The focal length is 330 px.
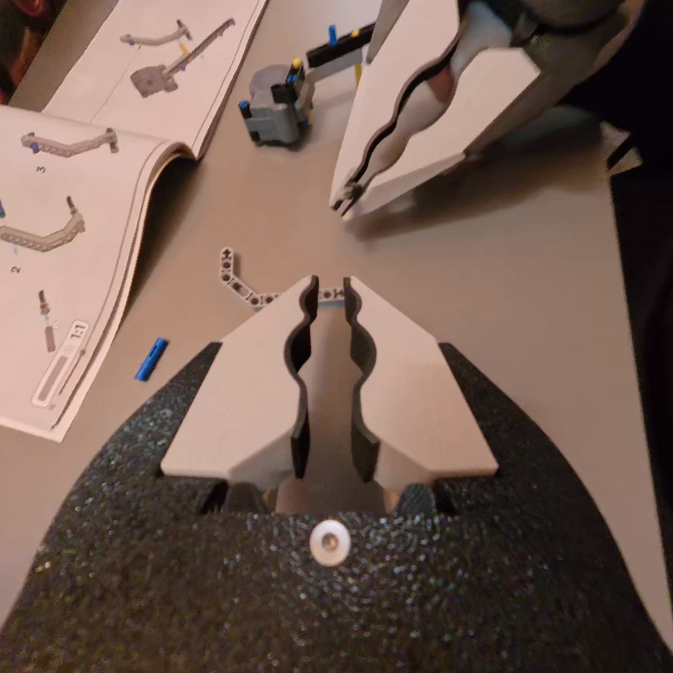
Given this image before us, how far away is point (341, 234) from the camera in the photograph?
0.201 meters

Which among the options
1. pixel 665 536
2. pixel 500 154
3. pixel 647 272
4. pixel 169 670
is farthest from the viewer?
pixel 500 154

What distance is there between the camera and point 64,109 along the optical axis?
228 millimetres

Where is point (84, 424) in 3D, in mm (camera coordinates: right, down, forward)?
(-127, 44, 169)

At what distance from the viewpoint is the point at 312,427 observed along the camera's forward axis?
0.168 meters

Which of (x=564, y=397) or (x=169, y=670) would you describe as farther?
(x=564, y=397)

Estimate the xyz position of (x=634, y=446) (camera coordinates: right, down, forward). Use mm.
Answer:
(142, 52, 164)

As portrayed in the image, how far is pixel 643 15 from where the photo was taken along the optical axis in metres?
0.166

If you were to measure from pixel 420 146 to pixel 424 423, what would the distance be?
133 mm

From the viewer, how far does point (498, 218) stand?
20.4 centimetres

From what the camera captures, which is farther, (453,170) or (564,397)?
(453,170)

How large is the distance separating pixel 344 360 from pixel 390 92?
0.425ft

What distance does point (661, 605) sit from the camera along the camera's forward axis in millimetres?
146

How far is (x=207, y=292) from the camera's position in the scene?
0.190m

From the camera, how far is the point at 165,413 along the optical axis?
0.248ft

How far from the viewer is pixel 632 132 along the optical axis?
217mm

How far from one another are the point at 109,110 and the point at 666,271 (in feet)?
1.232

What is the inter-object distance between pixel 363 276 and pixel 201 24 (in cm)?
26.7

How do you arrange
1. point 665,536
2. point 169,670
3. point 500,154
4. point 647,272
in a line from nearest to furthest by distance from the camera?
point 169,670 < point 665,536 < point 647,272 < point 500,154

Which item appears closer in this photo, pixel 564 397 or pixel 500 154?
pixel 564 397

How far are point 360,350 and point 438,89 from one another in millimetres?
173

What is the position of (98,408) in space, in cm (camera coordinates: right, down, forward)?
(-12.2, 3.6, 17.1)

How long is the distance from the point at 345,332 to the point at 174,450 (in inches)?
4.84
